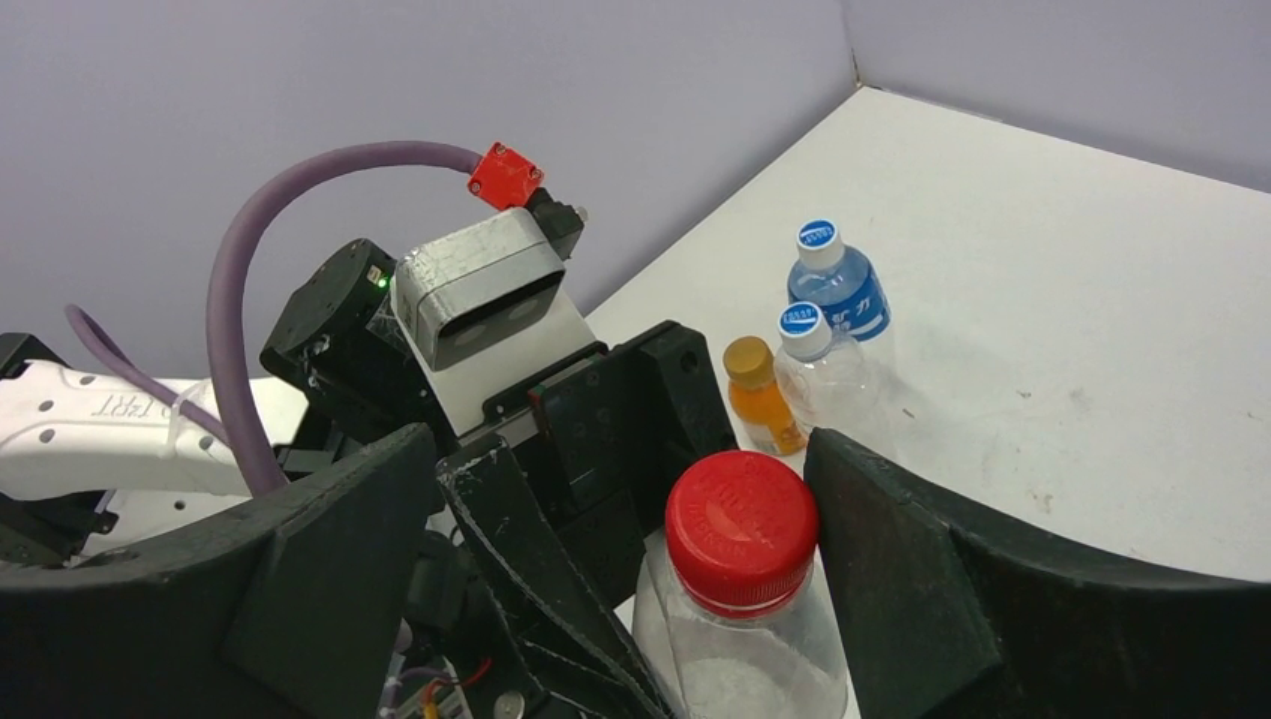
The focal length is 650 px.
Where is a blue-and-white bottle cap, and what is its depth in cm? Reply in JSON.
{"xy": [805, 328], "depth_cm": 41.6}
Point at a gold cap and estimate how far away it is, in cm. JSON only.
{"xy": [748, 355], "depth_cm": 53.9}
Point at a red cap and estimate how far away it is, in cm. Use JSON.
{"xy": [739, 505], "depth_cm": 13.8}
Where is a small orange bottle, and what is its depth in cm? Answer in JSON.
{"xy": [756, 400], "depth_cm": 54.9}
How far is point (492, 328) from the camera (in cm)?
19.8
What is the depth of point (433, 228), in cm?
70.7
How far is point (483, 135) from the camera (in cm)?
68.8
